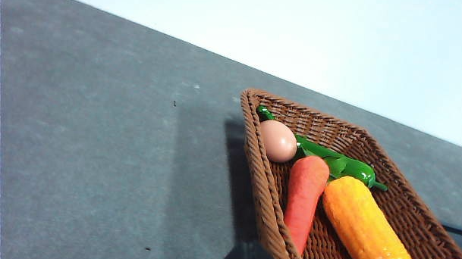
Q: Suppose the arm on whichever side of the frame is closer handles the corn located at (372, 235). Is that the right-side arm?
A: yes
Q: The corn located at (372, 235) lands on which side, right or left, if the image is flipped top-to-bottom?
A: right
